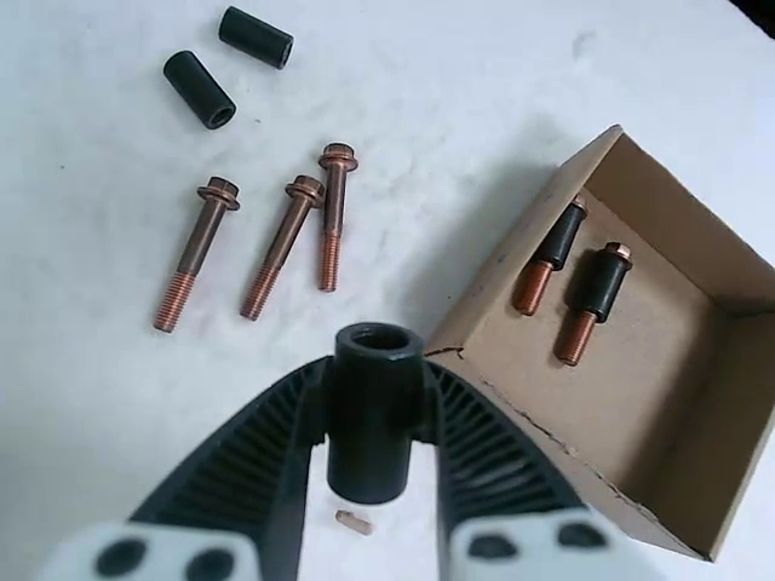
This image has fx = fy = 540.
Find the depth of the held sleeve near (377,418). about 118mm
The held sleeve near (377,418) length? about 42mm
